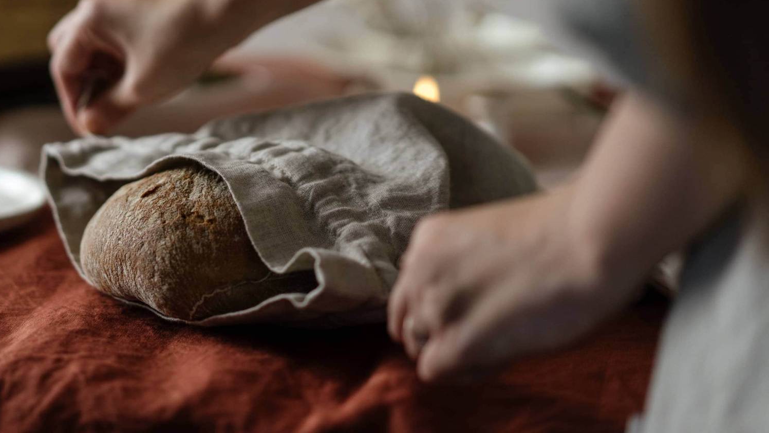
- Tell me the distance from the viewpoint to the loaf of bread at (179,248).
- 26.5 in
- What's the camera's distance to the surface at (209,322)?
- 26.7 in
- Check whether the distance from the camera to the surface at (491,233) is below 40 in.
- Yes
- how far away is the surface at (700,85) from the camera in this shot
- 20.1 in
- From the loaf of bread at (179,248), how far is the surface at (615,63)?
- 10.0 in
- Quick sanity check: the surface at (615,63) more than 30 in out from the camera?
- No
